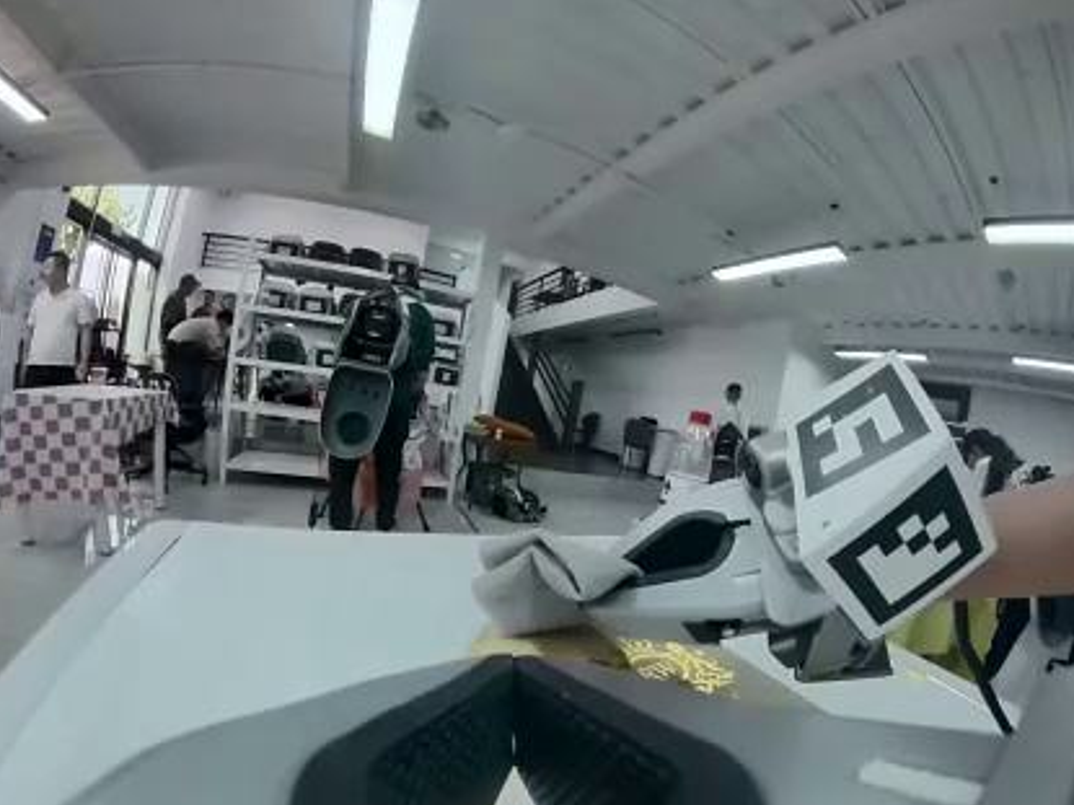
What does the grey cloth at [539, 578] measure lengthwise?
A. 93 millimetres B. 36 millimetres C. 58 millimetres
-> A
